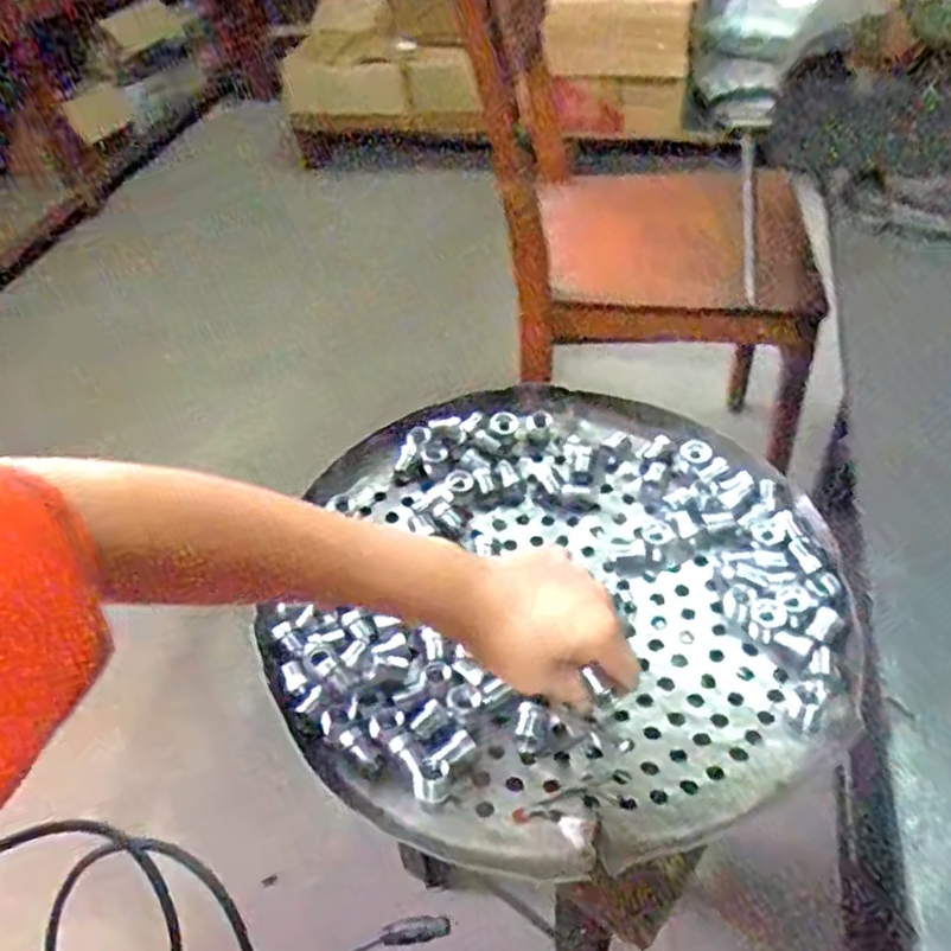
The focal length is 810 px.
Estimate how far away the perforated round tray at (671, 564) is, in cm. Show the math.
Edges: (254, 633), (863, 633)
Real span ~ 41.8 cm
Span in the image = 863 - 254 = 609 px
Depth = focal length * real span / span in the image = 810 * 41.8 / 609 = 55.6 cm
